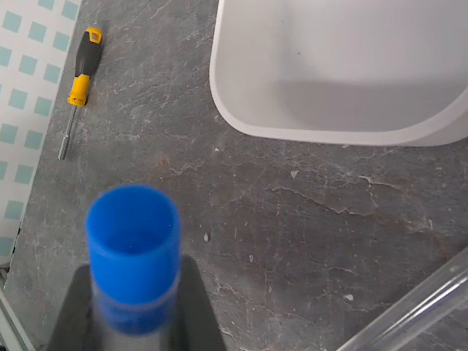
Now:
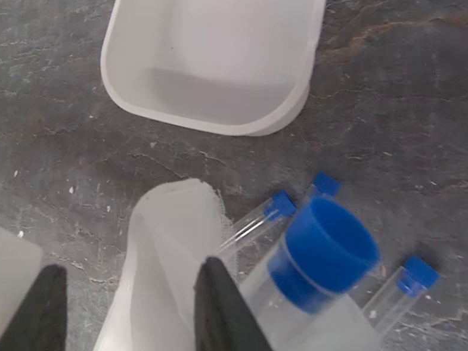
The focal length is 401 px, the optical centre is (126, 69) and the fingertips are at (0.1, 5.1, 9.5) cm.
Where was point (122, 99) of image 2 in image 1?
[243, 122]
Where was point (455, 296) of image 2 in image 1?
out of view
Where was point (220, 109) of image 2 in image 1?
[376, 115]
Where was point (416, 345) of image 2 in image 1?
out of view
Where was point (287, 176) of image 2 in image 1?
out of view
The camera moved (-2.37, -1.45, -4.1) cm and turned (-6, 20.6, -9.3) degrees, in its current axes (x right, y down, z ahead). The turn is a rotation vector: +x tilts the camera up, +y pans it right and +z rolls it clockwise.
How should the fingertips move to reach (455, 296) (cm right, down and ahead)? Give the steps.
In image 1: out of view, so can't triangulate
Depth by eye ~ 23.1 cm
Right of the camera ~ 19.0 cm
Down from the camera ~ 12.3 cm
From the fingertips = (right, down, depth) - fingertips = (19.0, 12.3, 23.1) - (0.1, 5.1, 9.5) = (18.9, 7.2, 13.6) cm
Between the fingers? no
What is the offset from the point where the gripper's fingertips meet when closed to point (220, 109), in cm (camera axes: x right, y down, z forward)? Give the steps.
In image 1: (376, 115)
Lens distortion: small
Corrected for the turn = (376, 115) rotated by (6, -20.6, 9.3) degrees = (200, 93)
Shift in x = 200 - 220 = -20 px
Pixels from centre = 200 - 126 = 74 px
Depth = (focal length * move right - pixels from centre * move ahead) / shift = (401 * (-2.37) - 74 * (-4.1)) / (-20) = (-950.37 - (-303.4)) / (-20) = -646.97 / (-20) = 32.3 cm
Right of the camera ~ 7.7 cm
Down from the camera ~ 3.1 cm
From the fingertips = (right, down, depth) - fingertips = (7.7, 3.1, 32.3) - (0.1, 5.1, 9.5) = (7.6, -2.0, 22.8) cm
Between the fingers? no
